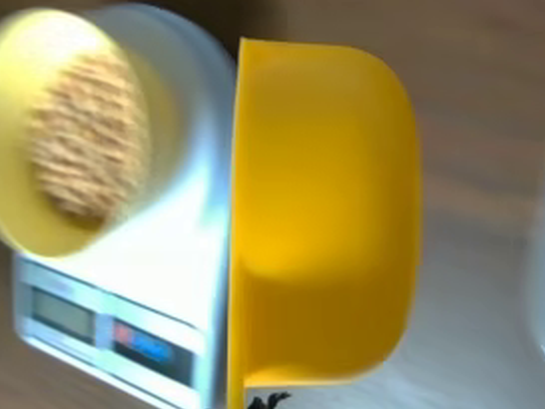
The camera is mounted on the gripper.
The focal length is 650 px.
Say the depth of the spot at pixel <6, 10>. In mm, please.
The depth is 429 millimetres.
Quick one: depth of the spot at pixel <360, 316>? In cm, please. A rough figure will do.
10 centimetres from the camera.
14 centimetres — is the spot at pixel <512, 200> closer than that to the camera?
No.
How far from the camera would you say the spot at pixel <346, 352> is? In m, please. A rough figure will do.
Its depth is about 0.10 metres.
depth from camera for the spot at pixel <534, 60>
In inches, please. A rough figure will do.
The camera is 11 inches from the spot at pixel <534, 60>.
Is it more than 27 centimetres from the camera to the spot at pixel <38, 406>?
Yes.
